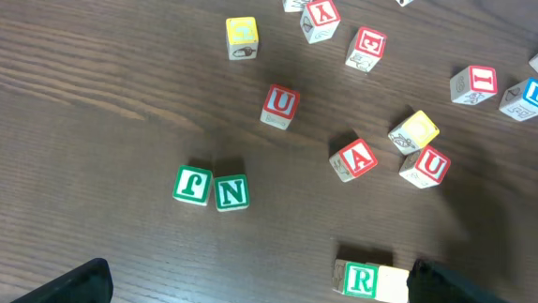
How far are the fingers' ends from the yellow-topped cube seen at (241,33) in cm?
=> 27.3 cm
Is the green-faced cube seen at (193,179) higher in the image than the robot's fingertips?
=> yes
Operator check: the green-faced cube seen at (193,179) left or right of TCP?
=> left
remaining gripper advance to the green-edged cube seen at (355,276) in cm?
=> 13.0 cm
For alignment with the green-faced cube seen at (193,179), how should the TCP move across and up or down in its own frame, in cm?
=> 5.6 cm left, 5.6 cm down
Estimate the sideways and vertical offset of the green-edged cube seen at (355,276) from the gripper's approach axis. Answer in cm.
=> 8.8 cm right, 13.2 cm down
